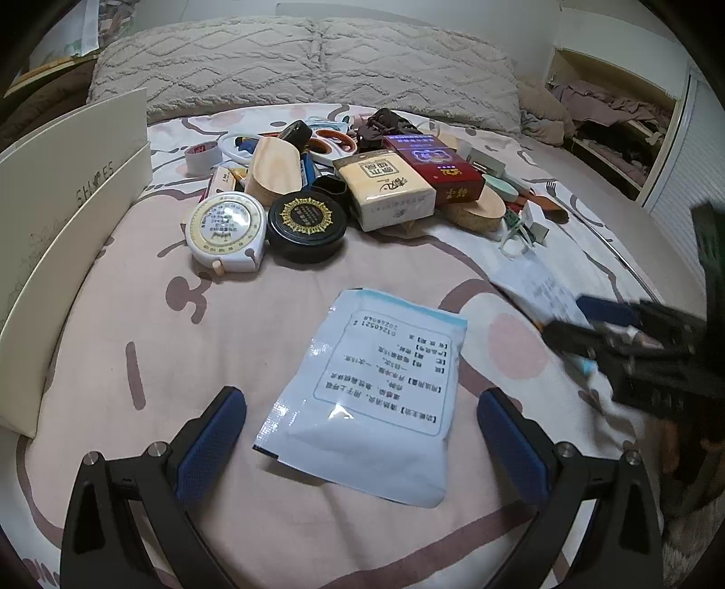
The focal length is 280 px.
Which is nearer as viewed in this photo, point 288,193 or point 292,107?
point 288,193

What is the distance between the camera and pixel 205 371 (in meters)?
0.109

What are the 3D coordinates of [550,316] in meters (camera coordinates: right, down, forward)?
(0.122, 0.003, 0.149)

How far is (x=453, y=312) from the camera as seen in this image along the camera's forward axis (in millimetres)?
148

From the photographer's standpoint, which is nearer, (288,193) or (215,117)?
(288,193)

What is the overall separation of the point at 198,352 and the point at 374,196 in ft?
0.441

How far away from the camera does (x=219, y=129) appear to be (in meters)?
0.328

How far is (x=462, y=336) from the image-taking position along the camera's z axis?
0.131 m

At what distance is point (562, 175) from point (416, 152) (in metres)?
0.665

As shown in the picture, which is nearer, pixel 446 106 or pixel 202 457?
pixel 202 457

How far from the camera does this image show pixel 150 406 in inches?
3.60

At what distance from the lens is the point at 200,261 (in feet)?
0.467

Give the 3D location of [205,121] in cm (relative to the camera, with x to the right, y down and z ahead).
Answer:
(-25.7, -31.9, 33.2)

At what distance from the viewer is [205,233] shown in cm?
14.1

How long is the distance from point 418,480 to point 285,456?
0.157 ft

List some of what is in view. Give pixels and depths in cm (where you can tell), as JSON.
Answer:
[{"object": "pale blue medicine sachet", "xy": [372, 399], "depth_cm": 9.8}, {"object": "round tape measure", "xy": [227, 231], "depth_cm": 14.5}, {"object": "white shoe-box lid", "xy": [59, 218]}, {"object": "cream box", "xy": [385, 186], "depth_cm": 16.9}]

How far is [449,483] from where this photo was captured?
0.298 ft

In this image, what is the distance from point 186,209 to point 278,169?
9.0cm
